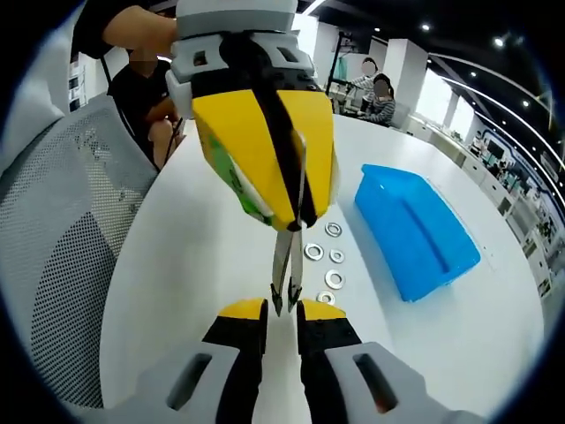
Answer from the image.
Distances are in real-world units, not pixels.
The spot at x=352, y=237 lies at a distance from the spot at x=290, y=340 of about 12.5 centimeters.
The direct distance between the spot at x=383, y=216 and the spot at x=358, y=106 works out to 238.1 centimeters.
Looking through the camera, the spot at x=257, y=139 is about 4.8 centimeters away.
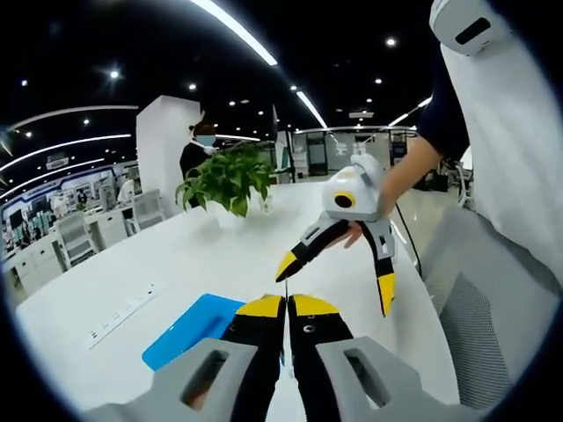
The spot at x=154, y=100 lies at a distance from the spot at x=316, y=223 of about 383.6 centimeters.
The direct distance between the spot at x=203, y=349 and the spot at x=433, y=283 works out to 44.1 centimeters.
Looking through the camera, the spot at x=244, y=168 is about 63.2 centimeters away.
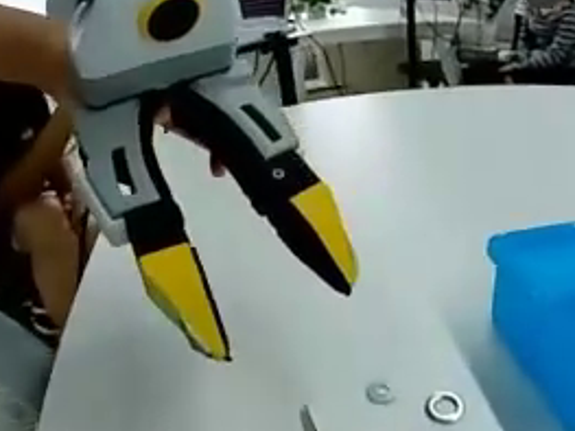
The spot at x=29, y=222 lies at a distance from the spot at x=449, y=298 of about 78.3 centimeters.
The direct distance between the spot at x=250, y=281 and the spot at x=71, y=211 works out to 70.5 centimeters.
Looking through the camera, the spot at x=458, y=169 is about 43.3 centimeters away.
